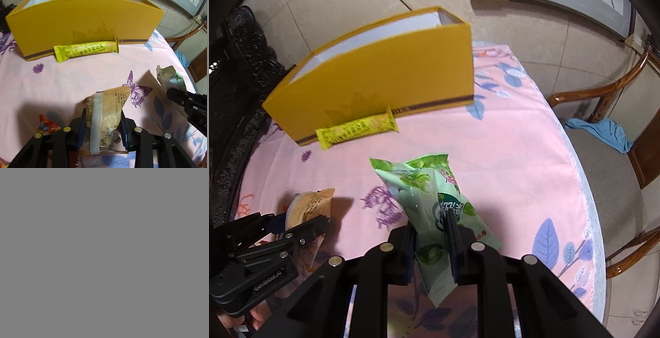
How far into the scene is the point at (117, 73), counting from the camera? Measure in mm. 195 mm.
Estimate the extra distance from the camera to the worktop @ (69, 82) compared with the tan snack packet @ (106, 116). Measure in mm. 75 mm.
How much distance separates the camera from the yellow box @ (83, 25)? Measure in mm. 155 mm.
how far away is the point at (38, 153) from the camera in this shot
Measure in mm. 43 mm.
